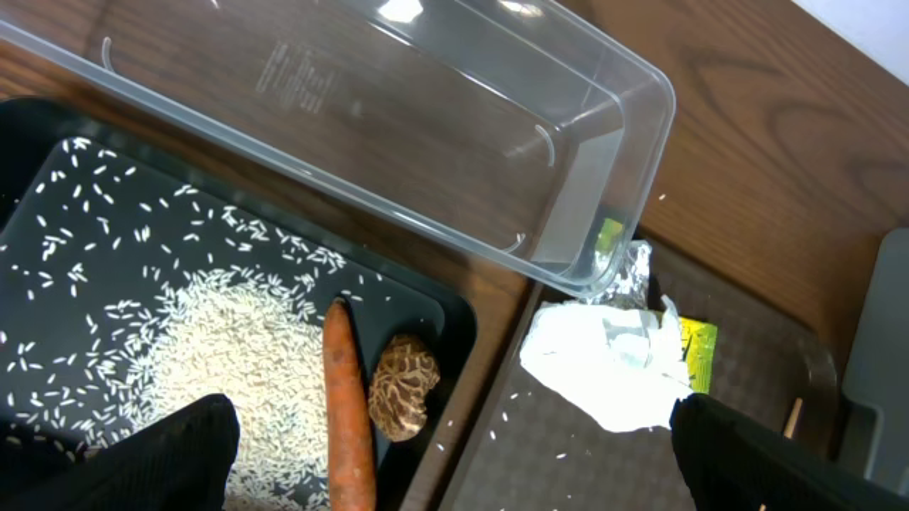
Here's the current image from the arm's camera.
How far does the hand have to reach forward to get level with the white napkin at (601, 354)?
Around 17.9 centimetres forward.
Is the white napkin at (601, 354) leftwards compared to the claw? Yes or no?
no
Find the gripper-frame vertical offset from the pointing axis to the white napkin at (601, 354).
It's 12.3 centimetres down in the gripper's frame.
